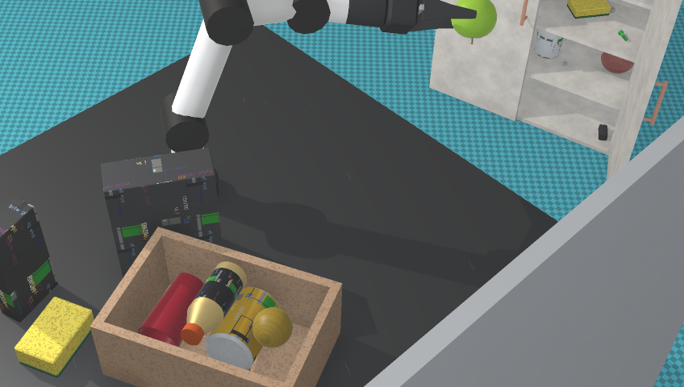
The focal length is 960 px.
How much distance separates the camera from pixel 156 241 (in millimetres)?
1448

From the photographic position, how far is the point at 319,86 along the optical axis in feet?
6.211

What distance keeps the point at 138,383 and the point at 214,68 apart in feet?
1.589

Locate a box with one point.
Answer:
[160, 200]

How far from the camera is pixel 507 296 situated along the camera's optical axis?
841 mm

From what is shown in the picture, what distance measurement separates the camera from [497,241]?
1623 millimetres

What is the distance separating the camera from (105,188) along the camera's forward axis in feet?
4.601

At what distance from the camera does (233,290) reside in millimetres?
1386

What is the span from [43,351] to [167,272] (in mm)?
223

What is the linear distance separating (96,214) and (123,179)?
25.6cm

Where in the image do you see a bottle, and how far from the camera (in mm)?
(213,301), 1349 mm

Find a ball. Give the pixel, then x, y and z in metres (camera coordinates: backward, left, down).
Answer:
[272,327], at (-1.328, 0.096, 0.185)

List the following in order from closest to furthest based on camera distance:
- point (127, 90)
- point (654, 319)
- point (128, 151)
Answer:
point (654, 319), point (128, 151), point (127, 90)

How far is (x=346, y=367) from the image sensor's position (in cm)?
144.2

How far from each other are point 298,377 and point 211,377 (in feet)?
0.397

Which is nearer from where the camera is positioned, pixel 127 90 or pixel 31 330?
pixel 31 330

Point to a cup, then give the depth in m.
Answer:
(172,310), 1.409 m

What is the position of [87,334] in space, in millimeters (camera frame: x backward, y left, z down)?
(-1466, 388, 216)

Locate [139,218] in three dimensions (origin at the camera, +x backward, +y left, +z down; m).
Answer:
(-1.454, 0.305, 0.038)

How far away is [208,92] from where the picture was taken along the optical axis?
4.939ft

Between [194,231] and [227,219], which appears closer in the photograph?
[194,231]
